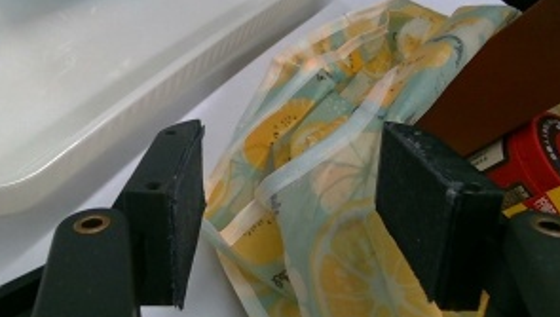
Prompt: Let me know the depth of the cloth seen at column 342, row 270. Use metres. Answer in a sentence.
Response: It's roughly 0.129 m from the lens.

Prompt: What's nearer the camera in this picture, the surface at column 443, row 33 or the surface at column 306, row 202? Tell me briefly.
Response: the surface at column 306, row 202

Prompt: Which one is closer to the lens, the surface at column 101, row 33 or the surface at column 412, row 86, in this image? Answer in a sentence.
Response: The nearer one is the surface at column 412, row 86.

Prompt: What's the distance from my viewpoint to the surface at column 278, row 65 in metres? Tell me briefly.
Response: Close to 0.219 m.

Prompt: What is the depth value of the surface at column 467, row 52 in metres? Tell me briefly.
Response: 0.192 m from the camera.

